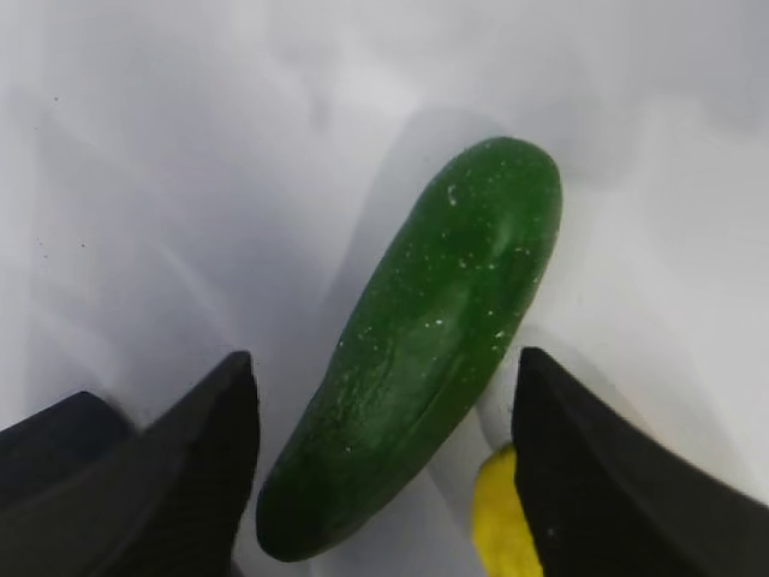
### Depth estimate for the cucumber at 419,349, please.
About 14.7 cm

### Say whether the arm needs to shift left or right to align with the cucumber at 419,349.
Right

